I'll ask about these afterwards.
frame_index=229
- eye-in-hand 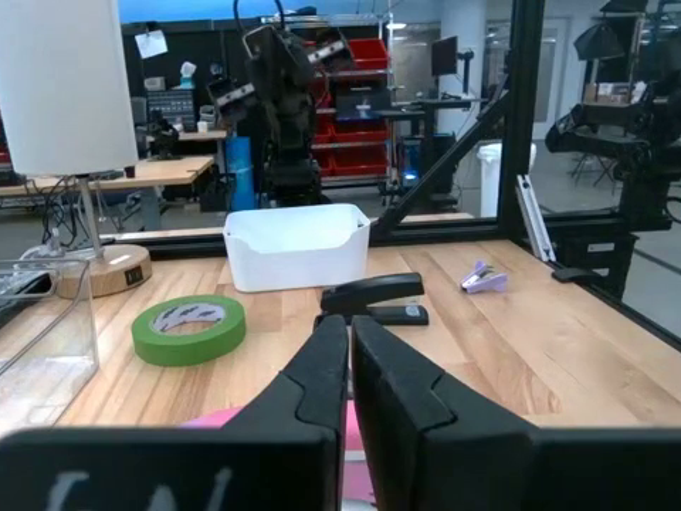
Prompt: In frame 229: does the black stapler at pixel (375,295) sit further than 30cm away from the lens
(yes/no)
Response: Yes

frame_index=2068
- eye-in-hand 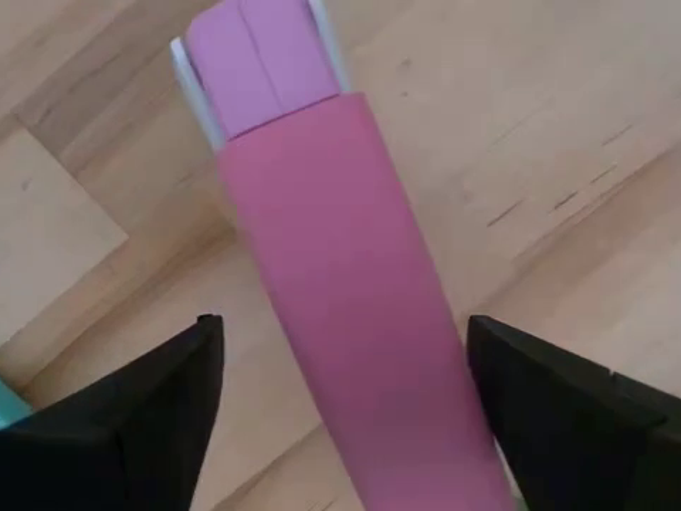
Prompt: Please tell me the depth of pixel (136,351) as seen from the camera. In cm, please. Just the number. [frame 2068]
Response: 15

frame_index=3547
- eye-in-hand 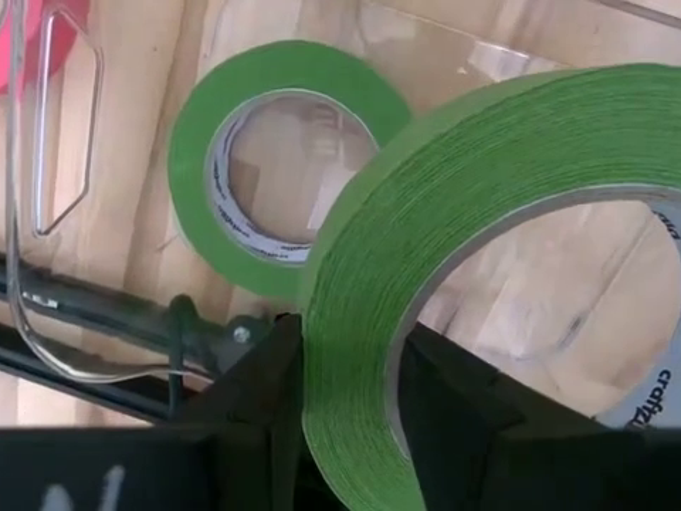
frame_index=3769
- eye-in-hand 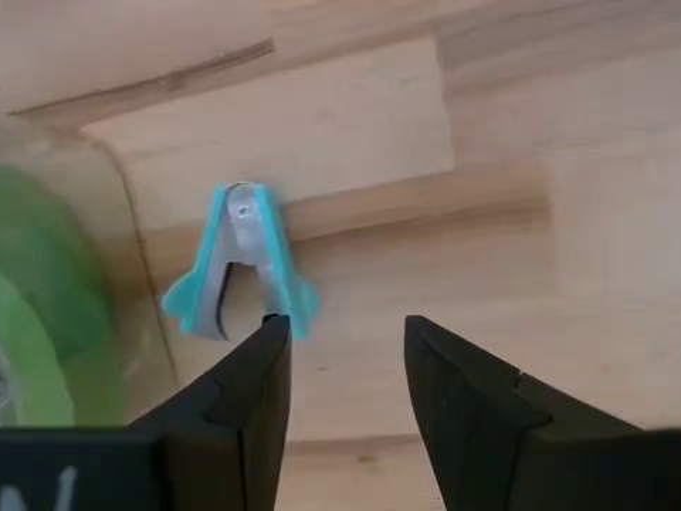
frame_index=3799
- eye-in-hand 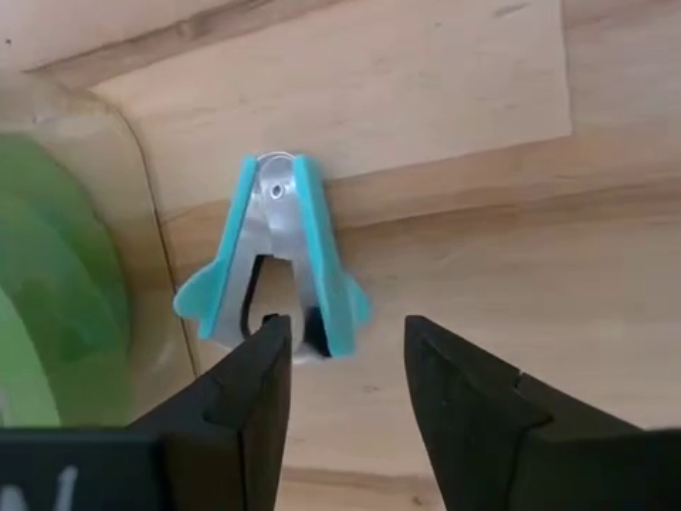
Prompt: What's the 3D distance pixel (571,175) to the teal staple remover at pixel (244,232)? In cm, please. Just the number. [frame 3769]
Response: 10

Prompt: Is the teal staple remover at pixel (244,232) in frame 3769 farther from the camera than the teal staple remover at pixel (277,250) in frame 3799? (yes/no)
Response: Yes

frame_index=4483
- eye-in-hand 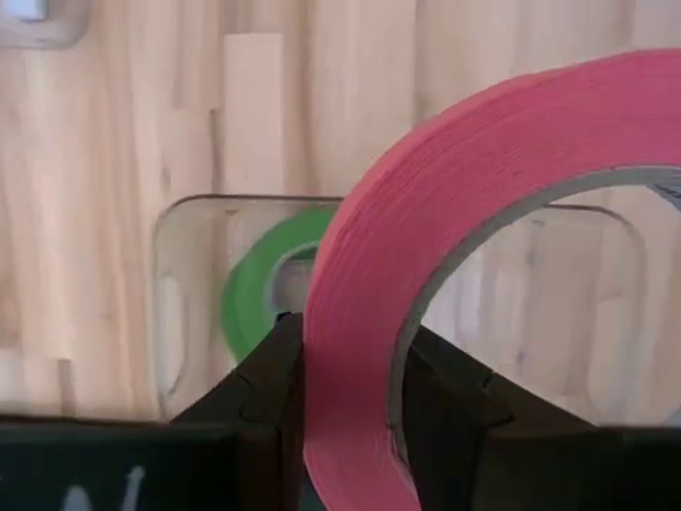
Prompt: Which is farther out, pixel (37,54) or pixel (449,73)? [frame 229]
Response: pixel (449,73)

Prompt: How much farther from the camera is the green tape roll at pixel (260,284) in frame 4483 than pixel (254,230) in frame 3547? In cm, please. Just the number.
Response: 6

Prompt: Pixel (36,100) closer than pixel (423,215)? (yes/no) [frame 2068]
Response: Yes

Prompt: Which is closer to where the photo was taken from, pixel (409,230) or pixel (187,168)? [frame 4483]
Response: pixel (409,230)

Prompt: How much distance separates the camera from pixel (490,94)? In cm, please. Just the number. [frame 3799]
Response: 11

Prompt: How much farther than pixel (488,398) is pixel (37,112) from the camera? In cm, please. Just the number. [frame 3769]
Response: 10

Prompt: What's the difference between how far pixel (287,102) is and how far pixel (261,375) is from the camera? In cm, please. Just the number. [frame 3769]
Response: 8

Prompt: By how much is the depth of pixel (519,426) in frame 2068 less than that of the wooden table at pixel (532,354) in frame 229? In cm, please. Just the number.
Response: 37

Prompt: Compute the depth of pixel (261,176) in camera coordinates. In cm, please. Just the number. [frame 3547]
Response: 24

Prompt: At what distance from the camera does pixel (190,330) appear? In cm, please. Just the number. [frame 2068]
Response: 9

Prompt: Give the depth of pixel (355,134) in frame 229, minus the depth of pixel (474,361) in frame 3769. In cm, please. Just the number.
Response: 446

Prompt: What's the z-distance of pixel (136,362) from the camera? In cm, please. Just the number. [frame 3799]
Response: 14

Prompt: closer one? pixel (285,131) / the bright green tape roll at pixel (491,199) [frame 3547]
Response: bright green tape roll at pixel (491,199)

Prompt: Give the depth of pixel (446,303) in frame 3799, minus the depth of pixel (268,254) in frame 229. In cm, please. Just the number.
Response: -46

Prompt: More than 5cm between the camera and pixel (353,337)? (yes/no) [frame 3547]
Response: Yes

